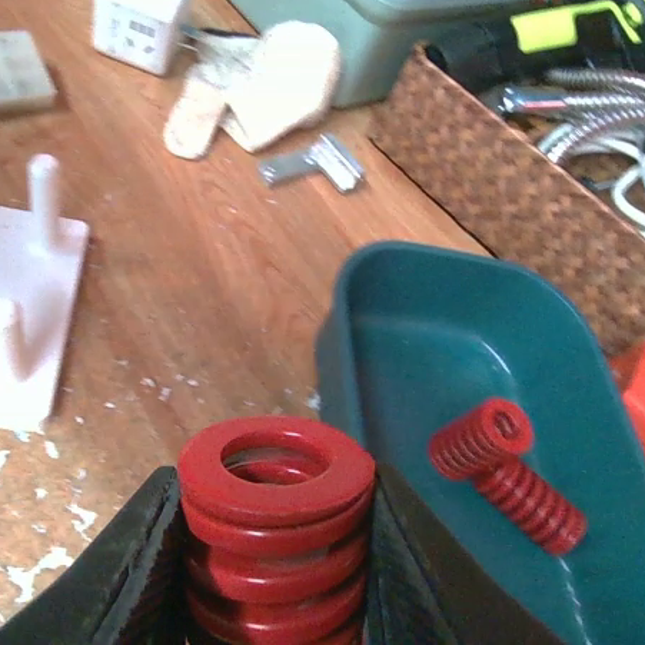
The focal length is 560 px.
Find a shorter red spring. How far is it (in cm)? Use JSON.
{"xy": [492, 434], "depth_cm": 27.4}
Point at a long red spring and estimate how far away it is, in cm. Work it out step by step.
Position in the image: (253, 495)
Edge pixels: (190, 530), (369, 530)
Size in pixels = 369 - 190 = 179 px
Actual size ≈ 2.5 cm
Distance = focal length * actual size / size in pixels = 560 * 2.5 / 179 = 7.8 cm
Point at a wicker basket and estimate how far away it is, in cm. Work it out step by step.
Position in the image: (537, 219)
Edge pixels: (489, 247), (558, 168)
Size in pixels = sqrt((558 - 489)^2 + (247 - 168)^2) = 105 px
Actual size ≈ 7.6 cm
Distance = focal length * actual size / size in pixels = 560 * 7.6 / 105 = 40.5 cm
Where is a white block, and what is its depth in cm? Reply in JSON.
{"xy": [142, 2], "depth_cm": 38.5}
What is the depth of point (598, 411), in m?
0.304
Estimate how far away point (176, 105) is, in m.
0.390
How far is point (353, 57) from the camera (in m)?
0.424
